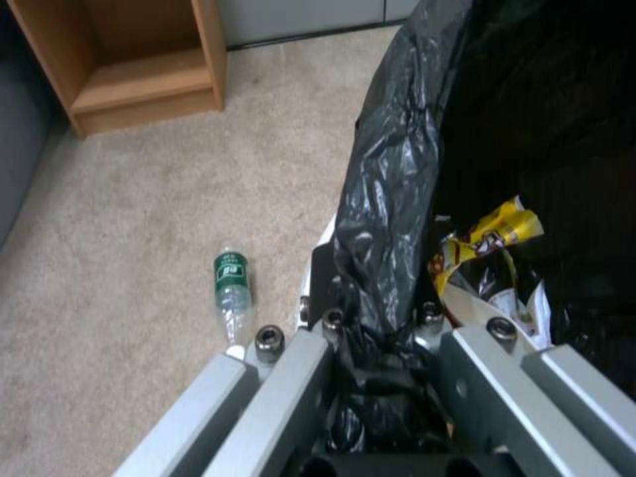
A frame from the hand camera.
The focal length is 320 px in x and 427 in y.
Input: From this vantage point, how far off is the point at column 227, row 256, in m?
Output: 0.513 m
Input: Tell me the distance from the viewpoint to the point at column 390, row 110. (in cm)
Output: 10.4 cm
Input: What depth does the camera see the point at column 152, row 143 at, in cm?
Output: 82.6 cm
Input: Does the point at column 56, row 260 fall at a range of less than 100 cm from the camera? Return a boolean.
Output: true
